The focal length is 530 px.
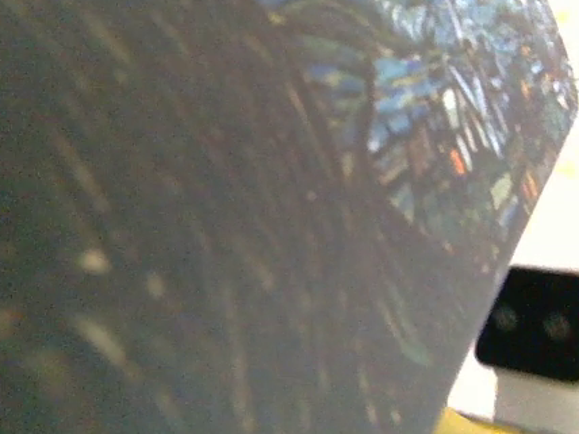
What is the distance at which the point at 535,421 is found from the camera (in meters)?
0.200

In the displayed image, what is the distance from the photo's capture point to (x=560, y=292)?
0.637 ft

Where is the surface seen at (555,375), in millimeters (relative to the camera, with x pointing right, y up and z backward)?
(96, -57, -196)

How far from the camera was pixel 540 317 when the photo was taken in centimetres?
19.9

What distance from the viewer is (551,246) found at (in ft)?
2.384

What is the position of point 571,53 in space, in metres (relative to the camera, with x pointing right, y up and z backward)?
(0.382, 0.222, -0.716)

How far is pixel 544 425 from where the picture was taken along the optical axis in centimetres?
19.8

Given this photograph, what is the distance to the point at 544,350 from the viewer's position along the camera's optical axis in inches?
7.79

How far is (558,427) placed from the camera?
19.4 cm

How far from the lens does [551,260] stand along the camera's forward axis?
0.722m

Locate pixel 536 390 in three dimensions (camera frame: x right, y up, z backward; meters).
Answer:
(0.091, -0.064, -0.201)

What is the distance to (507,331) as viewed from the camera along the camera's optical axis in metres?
0.206
